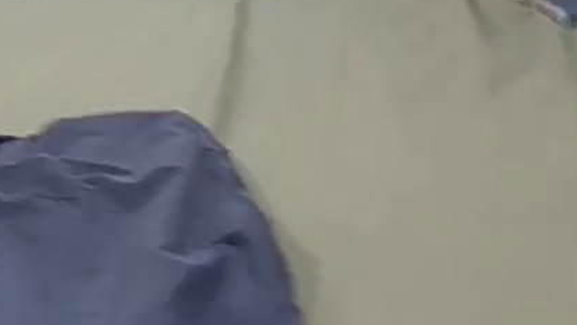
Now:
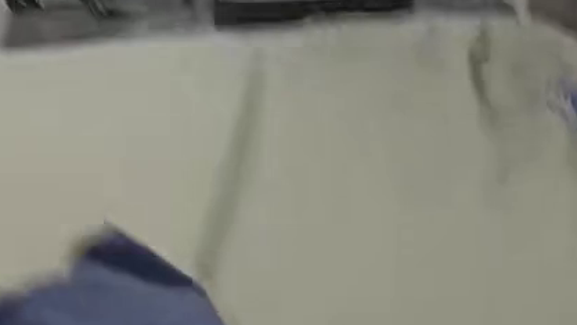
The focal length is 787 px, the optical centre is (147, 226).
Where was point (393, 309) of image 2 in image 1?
[399, 205]
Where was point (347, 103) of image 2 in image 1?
[338, 20]
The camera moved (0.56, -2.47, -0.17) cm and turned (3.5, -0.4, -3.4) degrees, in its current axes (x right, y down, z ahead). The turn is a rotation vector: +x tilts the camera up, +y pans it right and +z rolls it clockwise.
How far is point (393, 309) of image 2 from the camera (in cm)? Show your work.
Match in image 1: (399, 205)
Lens distortion: too large to triangulate
Estimated depth ≈ 44.2 cm
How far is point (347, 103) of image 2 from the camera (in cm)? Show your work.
Match in image 1: (338, 20)
Lens distortion: too large to triangulate
Estimated depth ≈ 78.1 cm
